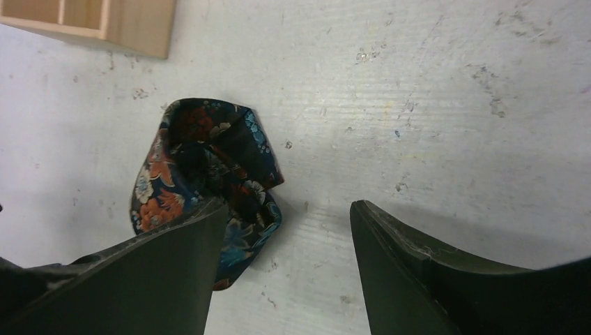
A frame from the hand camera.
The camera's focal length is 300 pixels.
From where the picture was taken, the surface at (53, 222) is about 13.8 in away.
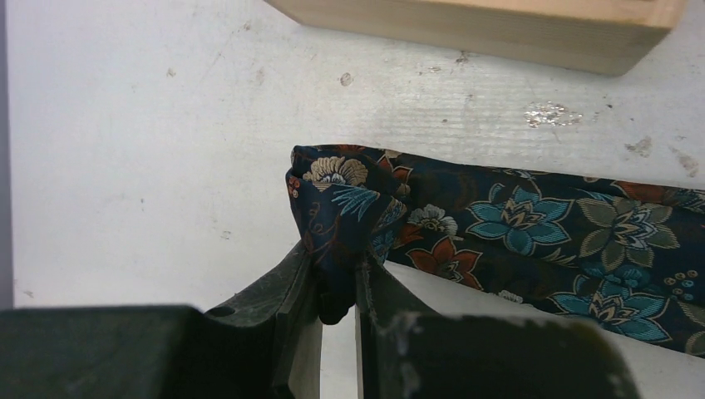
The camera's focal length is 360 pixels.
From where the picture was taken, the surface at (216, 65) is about 9.1 in away.
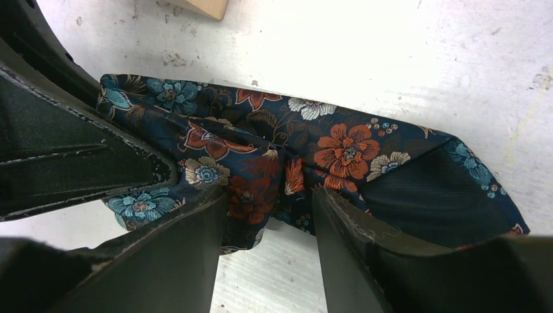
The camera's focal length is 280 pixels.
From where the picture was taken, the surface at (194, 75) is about 7.4 in away.
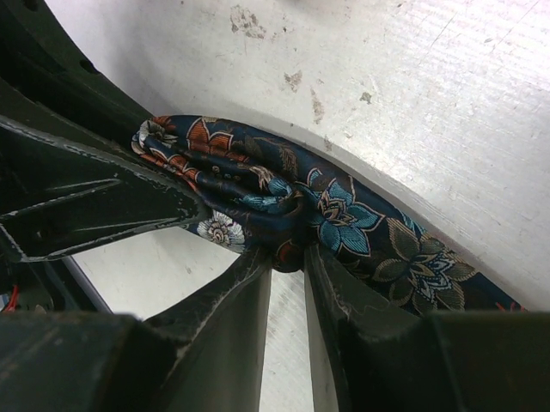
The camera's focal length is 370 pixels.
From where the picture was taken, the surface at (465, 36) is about 4.2 in away.
